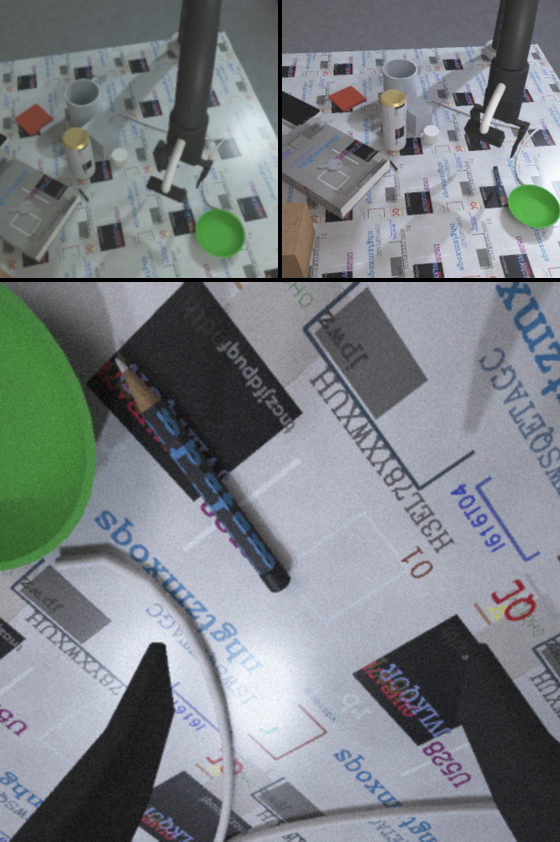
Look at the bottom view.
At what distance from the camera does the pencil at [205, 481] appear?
The distance between the lens and the pencil at [205, 481] is 166 millimeters.
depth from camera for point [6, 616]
Point [6, 616] appears at a camera distance of 207 millimeters.
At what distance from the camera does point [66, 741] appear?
The picture puts point [66, 741] at a depth of 239 millimeters.
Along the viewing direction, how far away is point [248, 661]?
From where the picture was taken, point [248, 661] is about 211 millimeters away.
